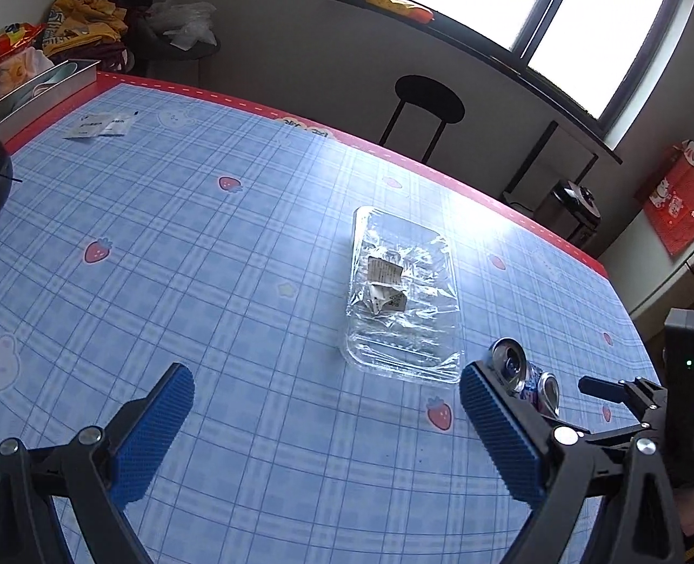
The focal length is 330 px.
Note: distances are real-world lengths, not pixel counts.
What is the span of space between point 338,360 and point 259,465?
10.1cm

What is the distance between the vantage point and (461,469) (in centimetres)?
22.7

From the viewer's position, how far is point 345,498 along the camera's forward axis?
0.619ft

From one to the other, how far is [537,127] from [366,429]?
4.776 feet

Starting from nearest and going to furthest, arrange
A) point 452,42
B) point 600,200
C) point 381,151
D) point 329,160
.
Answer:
point 329,160
point 381,151
point 452,42
point 600,200

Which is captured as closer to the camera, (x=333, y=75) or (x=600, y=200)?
(x=333, y=75)

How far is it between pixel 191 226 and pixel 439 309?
0.249 metres

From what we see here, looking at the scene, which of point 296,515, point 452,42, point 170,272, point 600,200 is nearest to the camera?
point 296,515

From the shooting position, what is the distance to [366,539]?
17.3 centimetres

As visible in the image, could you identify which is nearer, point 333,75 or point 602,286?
point 602,286

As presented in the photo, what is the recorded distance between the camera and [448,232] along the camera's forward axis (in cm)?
42.1

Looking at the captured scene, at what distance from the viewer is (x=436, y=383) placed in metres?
0.271

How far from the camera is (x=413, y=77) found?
3.016 ft

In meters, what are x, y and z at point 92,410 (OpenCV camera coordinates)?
(-0.165, 0.086, 0.158)

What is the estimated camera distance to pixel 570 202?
3.531ft

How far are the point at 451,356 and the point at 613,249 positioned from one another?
1.853m

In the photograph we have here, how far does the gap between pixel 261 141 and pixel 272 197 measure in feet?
0.391

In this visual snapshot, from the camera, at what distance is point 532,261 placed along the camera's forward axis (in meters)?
0.465

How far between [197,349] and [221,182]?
0.195m

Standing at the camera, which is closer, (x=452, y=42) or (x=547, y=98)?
(x=452, y=42)

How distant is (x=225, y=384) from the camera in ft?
0.688

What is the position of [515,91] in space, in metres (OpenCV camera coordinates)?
(0.683, -0.749, 1.041)

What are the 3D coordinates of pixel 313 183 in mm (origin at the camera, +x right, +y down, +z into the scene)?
(-39, -118, 384)
